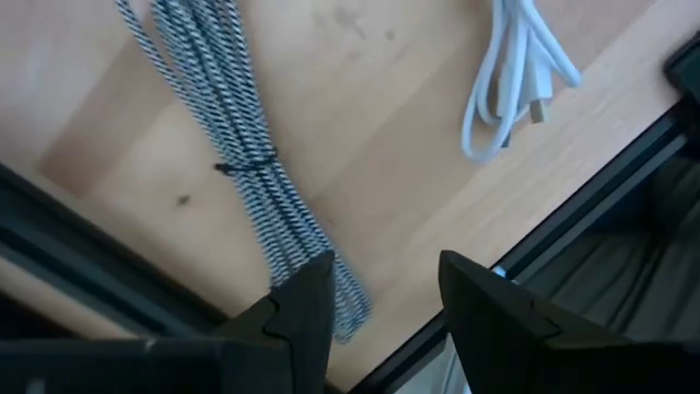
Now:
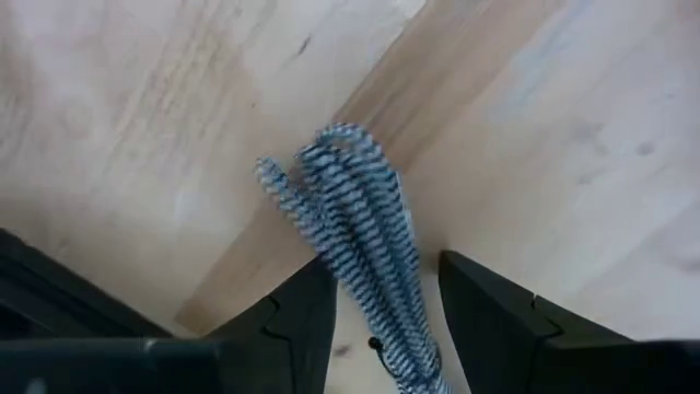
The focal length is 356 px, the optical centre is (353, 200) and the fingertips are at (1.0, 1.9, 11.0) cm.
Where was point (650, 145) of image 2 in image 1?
[393, 31]
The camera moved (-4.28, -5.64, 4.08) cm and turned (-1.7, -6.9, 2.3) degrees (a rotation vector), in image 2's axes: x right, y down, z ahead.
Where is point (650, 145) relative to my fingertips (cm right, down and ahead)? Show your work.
Same point in image 1: (393, 31)
Lens distortion: small
Without the rotation = (393, 31) rotated by (1.7, 6.9, -2.3) degrees = (431, 12)
Disparity in x = 431 - 650 = -219 px
Pixels from centre = 431 - 353 = 78 px
Depth = (focal length · move right - pixels from centre · move ahead) / disparity = (356 · (-4.28) - 78 · 4.08) / (-219) = (-1523.68 - 318.24) / (-219) = -1841.92 / (-219) = 8.4 cm
Right of the camera = (x - centre x) · depth / focal length = (650 - 353) · 8.4 / 356 = 7.0 cm
Down from the camera = (y - centre y) · depth / focal length = (145 - 200) · 8.4 / 356 = -1.3 cm
Offset = (right, down, depth) - fingertips = (7.0, -1.3, 8.4) - (1.0, 1.9, 11.0) = (6.0, -3.2, -2.6) cm
Would the fingertips close on that exact spot? no
